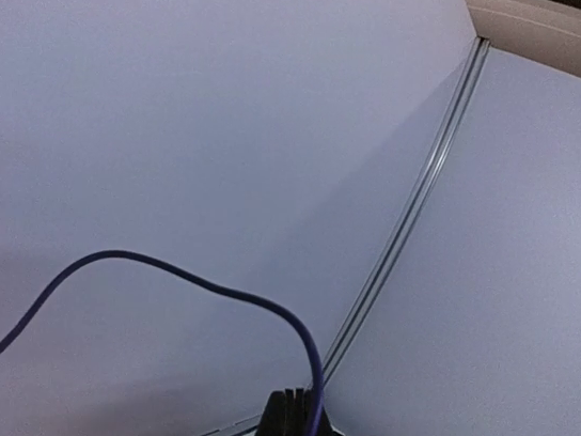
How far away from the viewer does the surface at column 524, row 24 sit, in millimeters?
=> 1860 mm from the camera.
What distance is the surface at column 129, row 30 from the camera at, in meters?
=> It's roughly 0.241 m from the lens.
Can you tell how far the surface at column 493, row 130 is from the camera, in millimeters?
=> 665 mm from the camera.
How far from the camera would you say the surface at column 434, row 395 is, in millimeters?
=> 675 mm or so.
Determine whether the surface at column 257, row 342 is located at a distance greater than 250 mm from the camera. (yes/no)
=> yes
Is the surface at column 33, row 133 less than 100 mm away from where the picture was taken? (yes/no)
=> no
